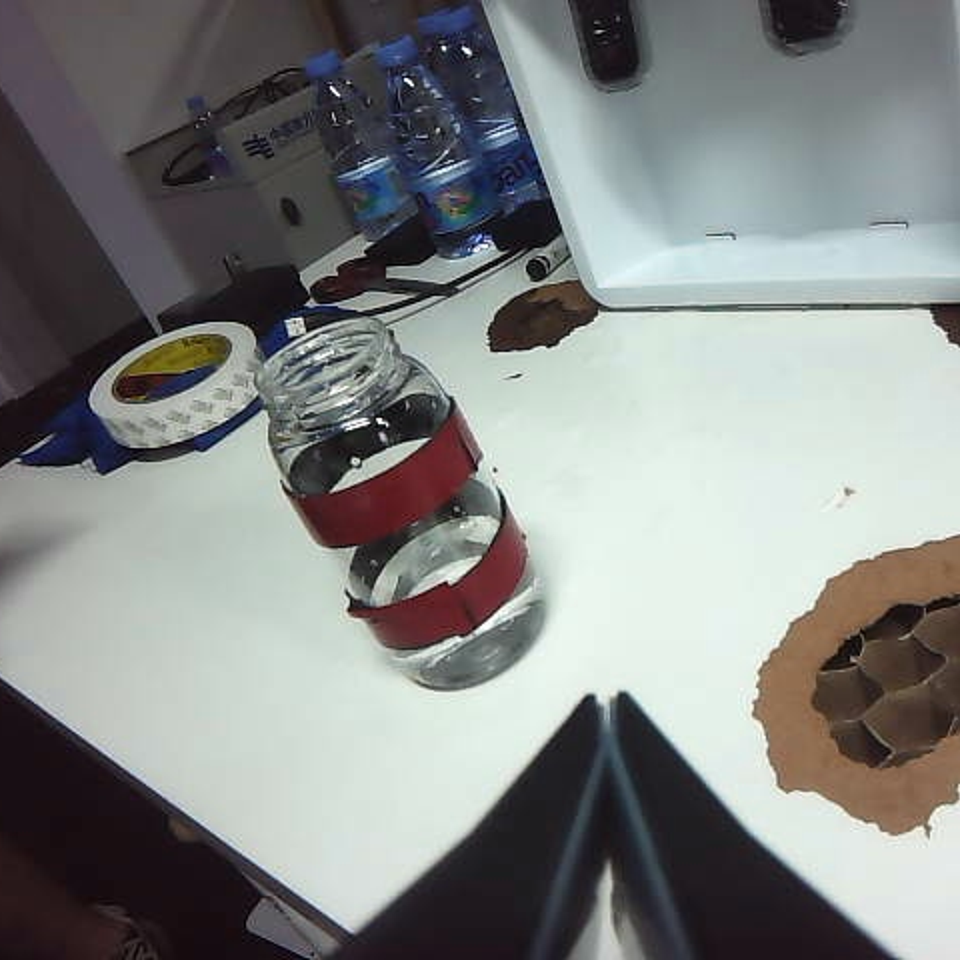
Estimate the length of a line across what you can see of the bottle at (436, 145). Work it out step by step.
Physical size: about 5.9 cm
Opposite edges: (401, 160), (469, 132)
Size in the image = sqrt((469 - 401)^2 + (160 - 132)^2) = 74 px
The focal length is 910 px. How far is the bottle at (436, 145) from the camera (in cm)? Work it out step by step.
Distance from the camera = focal length * physical size / size in the image = 910 * 5.9 / 74 = 72.6 cm
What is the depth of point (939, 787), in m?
0.236
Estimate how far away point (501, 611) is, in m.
0.316
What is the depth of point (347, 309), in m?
0.749
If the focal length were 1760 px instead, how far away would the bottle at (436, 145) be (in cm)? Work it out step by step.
Distance from the camera = focal length * physical size / size in the image = 1760 * 5.9 / 74 = 140.3 cm
